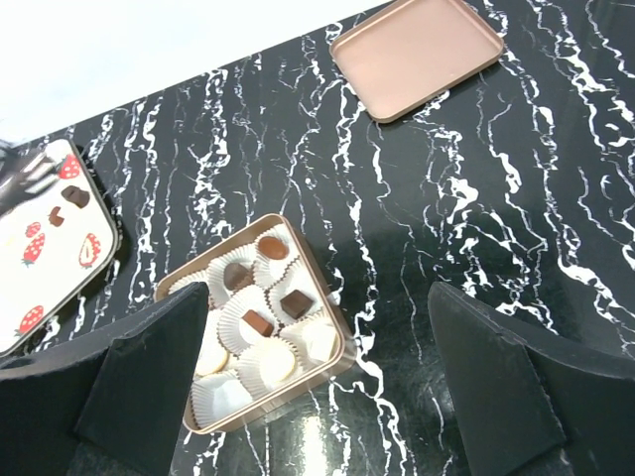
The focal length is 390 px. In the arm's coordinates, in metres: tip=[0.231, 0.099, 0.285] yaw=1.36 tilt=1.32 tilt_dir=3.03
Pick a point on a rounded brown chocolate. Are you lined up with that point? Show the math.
Rounded brown chocolate: pixel (270, 245)
Spot straight below the gripper: (419, 369)
Gap right in the picture: about -0.157 m
Gap up in the picture: about 0.146 m
Picture right, in the arm's axes = (cos(yaw), sin(yaw)) = (cos(1.36), sin(1.36)) = (0.209, 0.978)
Picture up, in the arm's axes = (-sin(yaw), cos(yaw)) = (-0.978, 0.209)
Move = gap right * picture right + gap up * picture up = -0.157 * (0.209, 0.978) + 0.146 * (-0.978, 0.209) = (-0.176, -0.123) m
Target = tip + move = (0.231, 0.099) + (-0.176, -0.123) = (0.055, -0.024) m
Distance to move = sqrt((-0.176)^2 + (-0.123)^2) = 0.215 m
Lined up (within 0.02 m)? 0.215 >= 0.02, so no
